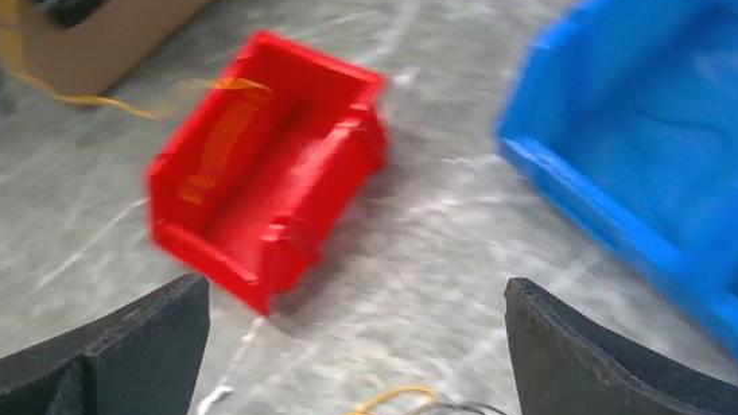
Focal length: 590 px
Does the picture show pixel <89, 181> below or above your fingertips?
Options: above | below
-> above
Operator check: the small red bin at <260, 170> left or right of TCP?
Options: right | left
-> left
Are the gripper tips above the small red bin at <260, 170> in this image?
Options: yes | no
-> no
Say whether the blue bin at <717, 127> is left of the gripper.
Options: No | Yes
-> No
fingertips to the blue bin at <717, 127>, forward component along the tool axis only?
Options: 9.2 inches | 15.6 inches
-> 9.2 inches
